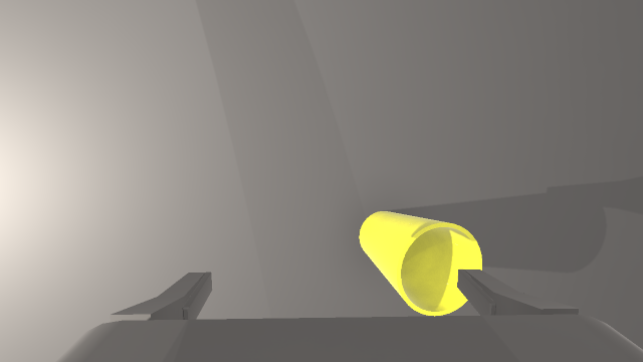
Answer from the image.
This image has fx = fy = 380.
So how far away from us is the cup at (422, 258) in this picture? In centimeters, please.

Approximately 32.6 centimetres.

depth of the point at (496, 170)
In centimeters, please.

Approximately 38.2 centimetres.

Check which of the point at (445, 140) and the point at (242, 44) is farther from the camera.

The point at (445, 140).

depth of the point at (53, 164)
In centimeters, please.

Approximately 28.7 centimetres.

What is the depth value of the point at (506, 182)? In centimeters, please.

Approximately 38.7 centimetres.

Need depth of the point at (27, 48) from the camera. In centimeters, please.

Approximately 27.6 centimetres.

